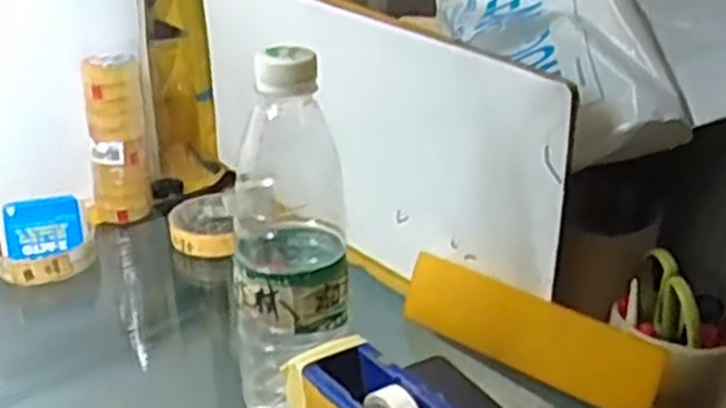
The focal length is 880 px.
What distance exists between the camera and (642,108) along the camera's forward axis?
21.40 inches

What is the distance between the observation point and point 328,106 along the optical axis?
2.327 ft

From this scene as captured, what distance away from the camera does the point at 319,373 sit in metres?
0.445

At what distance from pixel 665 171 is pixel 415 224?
18.6 centimetres

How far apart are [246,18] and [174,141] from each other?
19.0 centimetres

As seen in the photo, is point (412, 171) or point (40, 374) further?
point (40, 374)

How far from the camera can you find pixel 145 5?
32.37 inches

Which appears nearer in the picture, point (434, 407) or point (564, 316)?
point (434, 407)

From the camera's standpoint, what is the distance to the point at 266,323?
49.3 centimetres

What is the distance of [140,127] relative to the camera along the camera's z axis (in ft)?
2.573

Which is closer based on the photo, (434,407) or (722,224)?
(434,407)

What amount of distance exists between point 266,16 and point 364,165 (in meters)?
0.157

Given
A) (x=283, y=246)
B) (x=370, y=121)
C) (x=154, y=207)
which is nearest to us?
(x=283, y=246)

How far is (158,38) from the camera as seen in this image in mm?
858

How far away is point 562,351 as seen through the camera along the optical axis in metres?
0.585

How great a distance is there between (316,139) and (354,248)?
3.79 inches

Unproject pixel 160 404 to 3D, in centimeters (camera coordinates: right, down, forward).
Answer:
(-20.6, 20.4, 87.6)

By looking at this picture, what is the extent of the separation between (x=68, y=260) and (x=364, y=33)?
0.983 ft

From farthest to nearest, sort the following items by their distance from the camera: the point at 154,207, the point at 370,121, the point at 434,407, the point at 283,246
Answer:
the point at 154,207 > the point at 370,121 > the point at 283,246 > the point at 434,407

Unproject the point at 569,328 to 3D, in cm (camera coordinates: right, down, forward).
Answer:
(13.6, 8.2, 58.0)

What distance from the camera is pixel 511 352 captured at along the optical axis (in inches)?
24.00

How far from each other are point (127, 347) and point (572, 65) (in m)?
0.522

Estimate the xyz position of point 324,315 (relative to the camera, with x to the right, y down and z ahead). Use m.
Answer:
(-0.021, 0.062, 0.487)
